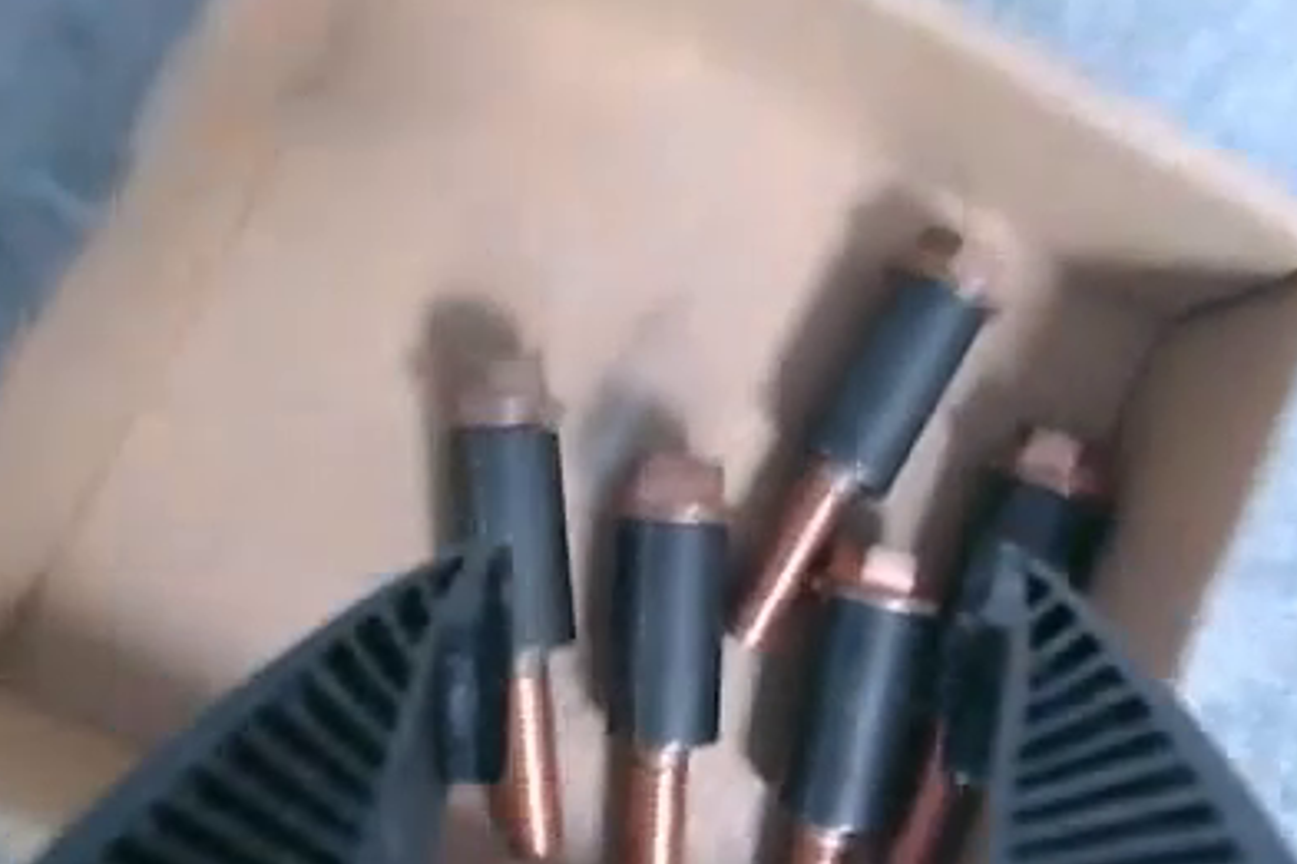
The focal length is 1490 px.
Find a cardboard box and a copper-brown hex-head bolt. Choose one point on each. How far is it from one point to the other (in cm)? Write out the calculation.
Cardboard box: pixel (507, 67), depth ≈ 25.3 cm
Copper-brown hex-head bolt: pixel (918, 339), depth ≈ 23.8 cm
Difference in the image plane ≈ 8.1 cm
Depth difference = 25.3 - 23.8 = 1.5 cm
Straight-line distance = sqrt(difference in the image plane^2 + depth difference^2) = sqrt(8.1^2 + 1.5^2) = 8.2 cm
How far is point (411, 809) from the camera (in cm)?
10.5
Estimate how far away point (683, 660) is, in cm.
22.6
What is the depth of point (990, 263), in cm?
24.7
